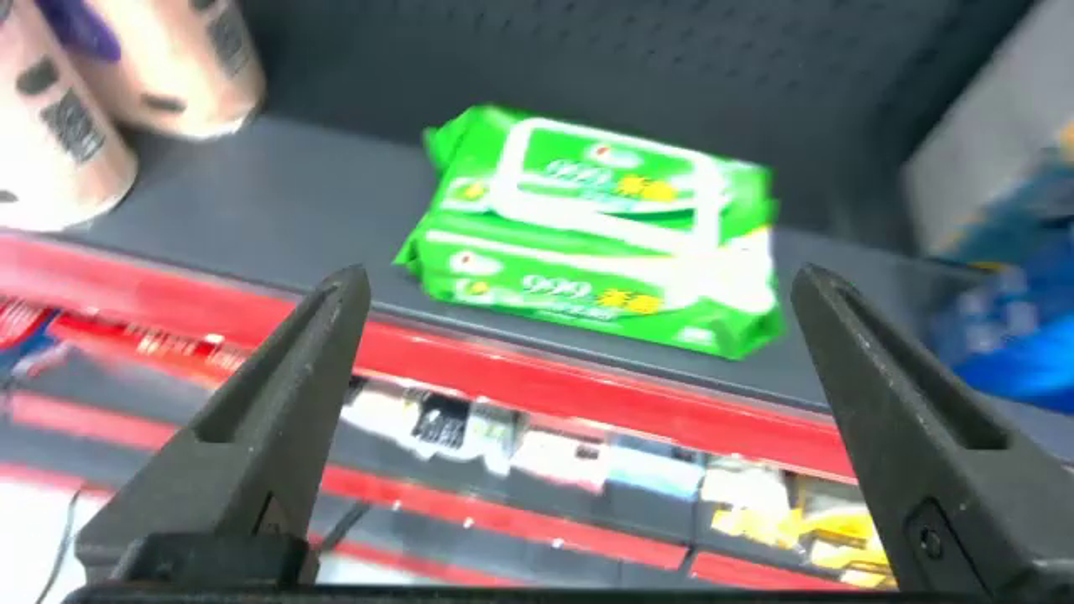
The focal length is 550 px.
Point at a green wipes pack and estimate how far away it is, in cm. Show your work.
Position in the image: (596, 227)
Edge pixels: (433, 196), (771, 265)
Size in the image = √((771 − 433)² + (265 − 196)²) = 345 px
True size ≈ 17.5 cm
Distance = focal length × true size / size in the image = 550 × 17.5 / 345 = 27.9 cm
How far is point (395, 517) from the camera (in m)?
1.019
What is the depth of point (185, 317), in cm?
32.4
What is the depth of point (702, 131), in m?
0.438
